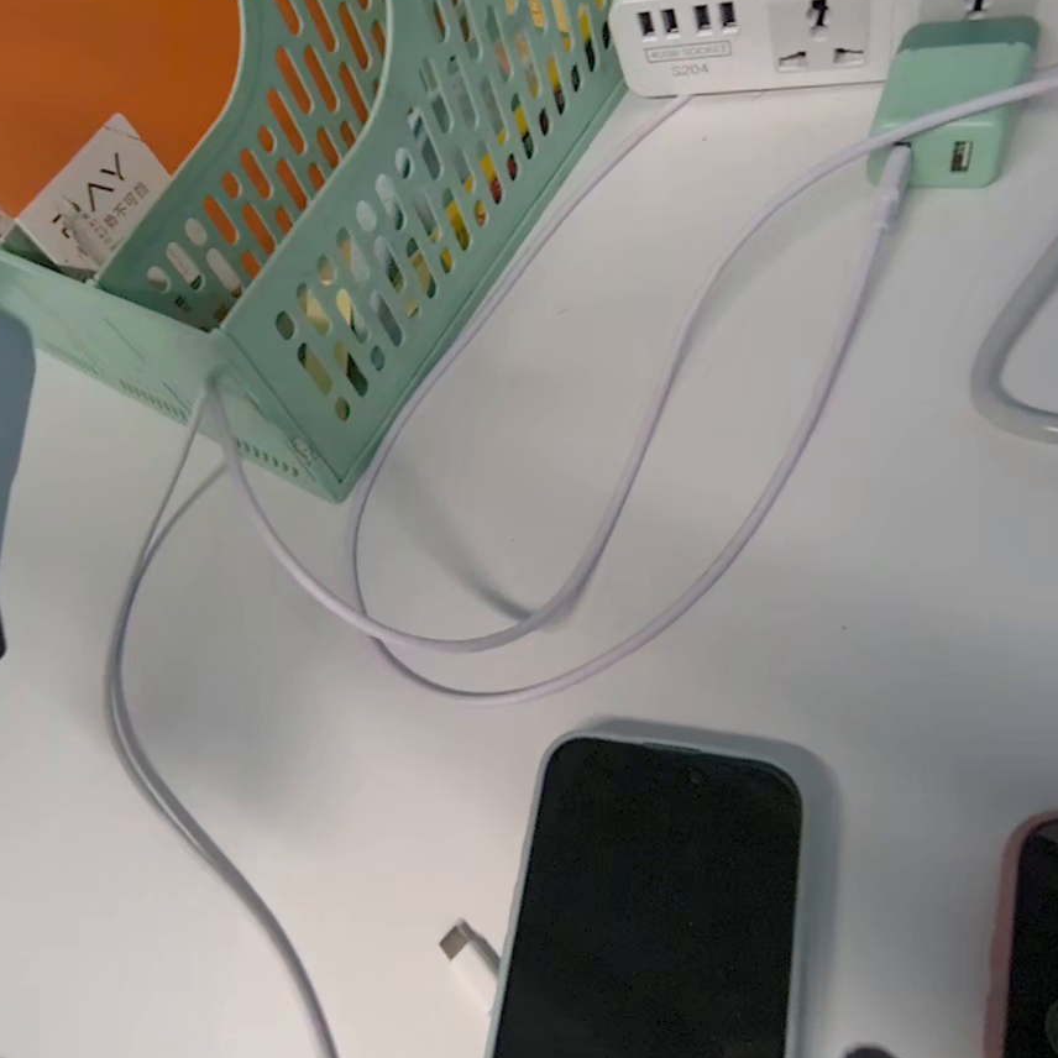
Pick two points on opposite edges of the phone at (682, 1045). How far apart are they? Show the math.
True size: about 7.4 cm
Opposite edges: (493, 1029), (788, 1055)
Size in the image = sqrt((788 - 493)^2 + (1055 - 1029)^2) = 296 px
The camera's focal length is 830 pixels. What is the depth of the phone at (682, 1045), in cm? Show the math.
Depth = focal length * true size / size in the image = 830 * 7.4 / 296 = 20.8 cm
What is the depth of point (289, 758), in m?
0.301
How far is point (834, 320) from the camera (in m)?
0.290
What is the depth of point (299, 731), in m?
0.304
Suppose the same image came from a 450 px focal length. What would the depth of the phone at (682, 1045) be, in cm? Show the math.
Depth = focal length * true size / size in the image = 450 * 7.4 / 296 = 11.2 cm
